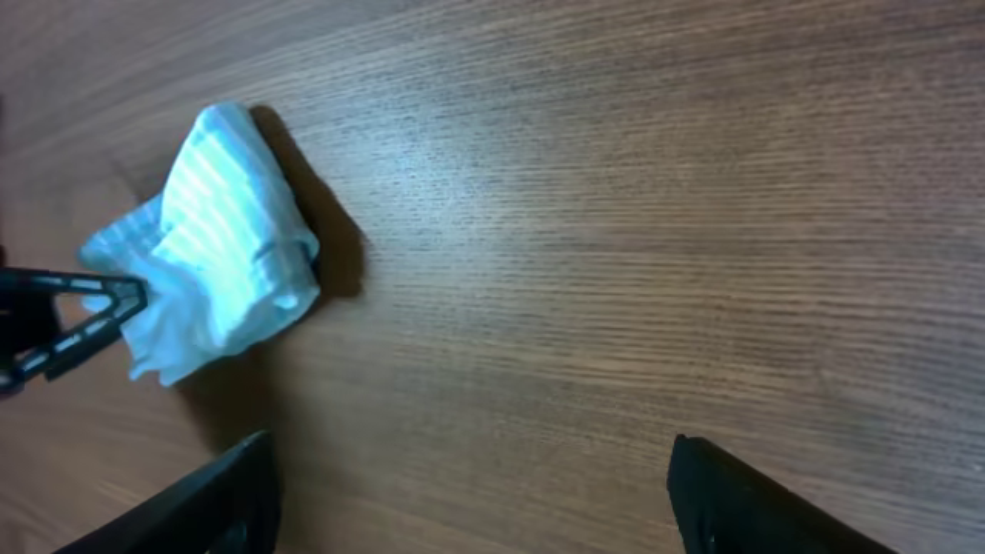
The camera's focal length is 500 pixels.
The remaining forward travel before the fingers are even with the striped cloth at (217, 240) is 15.5 cm.
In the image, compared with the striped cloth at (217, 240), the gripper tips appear lower.
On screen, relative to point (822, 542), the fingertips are higher.
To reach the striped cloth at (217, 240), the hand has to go left.
